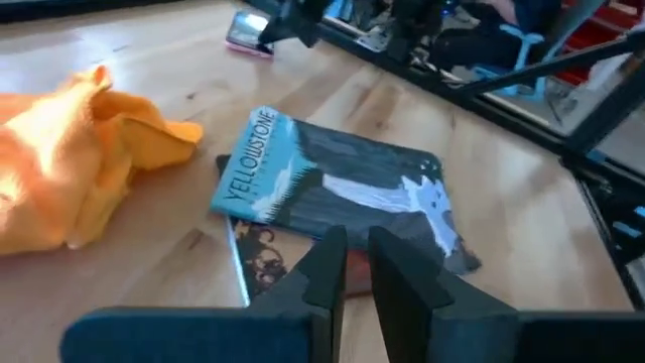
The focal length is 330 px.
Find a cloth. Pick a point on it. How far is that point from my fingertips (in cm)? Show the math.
Where the fingertips would meet: at (355, 241), depth ≈ 11.0 cm
Cloth: at (70, 172), depth ≈ 18.0 cm
Ahead = object depth - fingertip depth = 18.0 - 11.0 = 7.0 cm
Right of the fingertips ≈ -15.2 cm
Down from the fingertips ≈ -2.5 cm
Distance = √(ahead² + right² + down²) = √(7.0² + (-15.2)² + (-2.5)²) = 16.9 cm
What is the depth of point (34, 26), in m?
0.360
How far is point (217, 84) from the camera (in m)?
0.400
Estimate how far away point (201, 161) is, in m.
0.293
